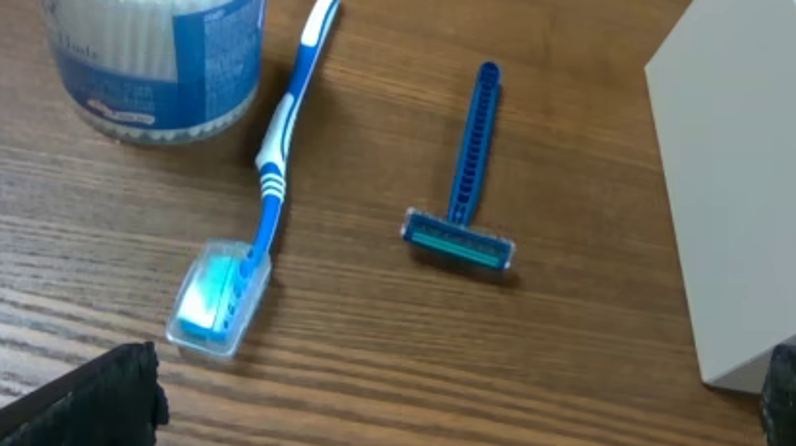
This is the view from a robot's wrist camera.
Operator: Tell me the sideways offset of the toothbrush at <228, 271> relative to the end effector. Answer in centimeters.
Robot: left by 7.7 centimeters
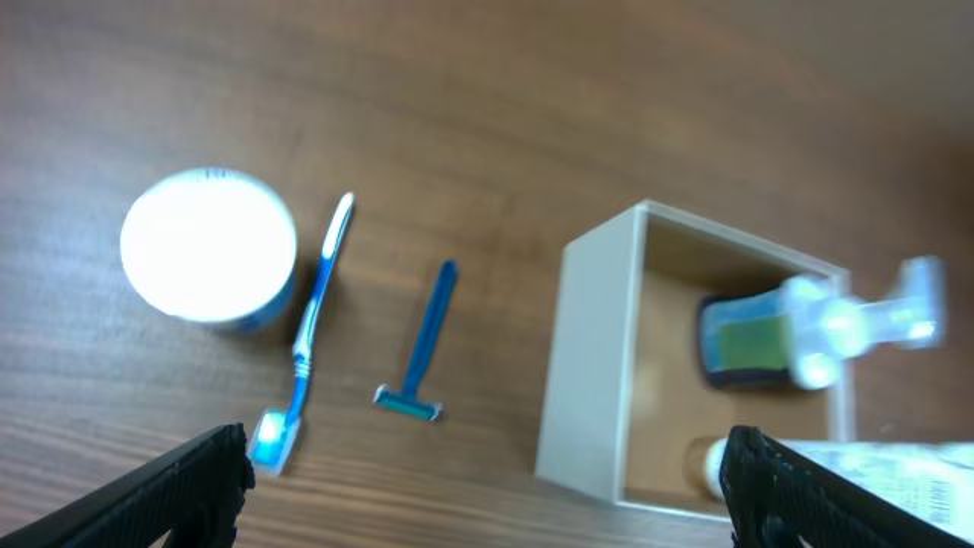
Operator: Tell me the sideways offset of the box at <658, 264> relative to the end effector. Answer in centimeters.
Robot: right by 14.3 centimeters
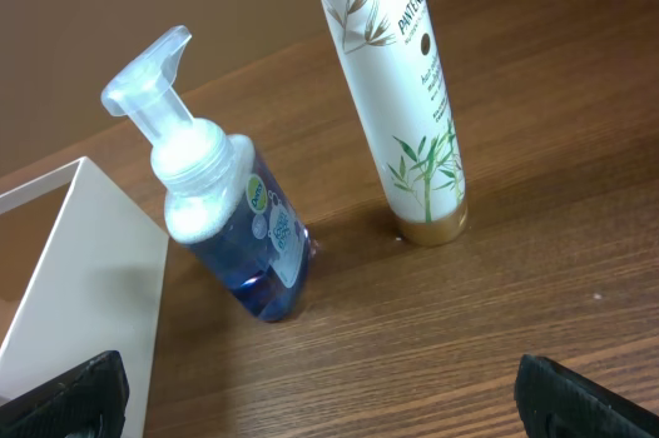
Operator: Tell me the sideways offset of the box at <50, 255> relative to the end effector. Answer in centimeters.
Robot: left by 16.8 centimeters
